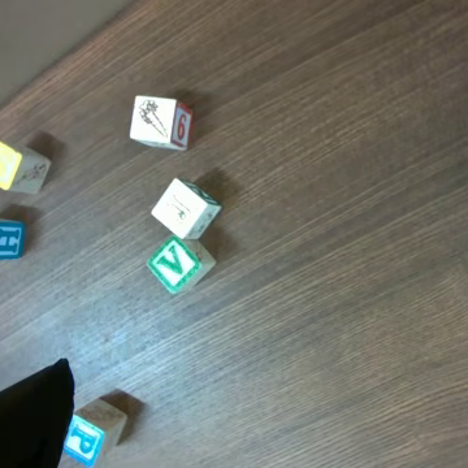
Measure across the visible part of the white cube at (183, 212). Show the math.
Actual size ≈ 3.3 cm
Edges: (170, 229), (200, 190)
Size in the image = √((200 − 170)² + (229 − 190)²) = 49 px
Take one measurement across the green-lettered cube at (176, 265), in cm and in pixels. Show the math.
Actual size ≈ 3.6 cm
Edges: (160, 281), (200, 244)
Size in the image = √((200 − 160)² + (281 − 244)²) = 54 px
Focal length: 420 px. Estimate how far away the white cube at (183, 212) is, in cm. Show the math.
Distance from the camera = focal length × actual size / size in the image = 420 × 3.3 / 49 = 28.3 cm
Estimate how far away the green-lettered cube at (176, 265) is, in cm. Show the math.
Distance from the camera = focal length × actual size / size in the image = 420 × 3.6 / 54 = 28.0 cm
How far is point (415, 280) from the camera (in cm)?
27.9
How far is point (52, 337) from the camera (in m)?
0.334
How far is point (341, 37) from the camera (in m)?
0.288
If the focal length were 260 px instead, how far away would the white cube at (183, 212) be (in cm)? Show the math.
Distance from the camera = focal length × actual size / size in the image = 260 × 3.3 / 49 = 17.5 cm
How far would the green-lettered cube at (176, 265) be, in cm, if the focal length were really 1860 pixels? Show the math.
Distance from the camera = focal length × actual size / size in the image = 1860 × 3.6 / 54 = 124.0 cm
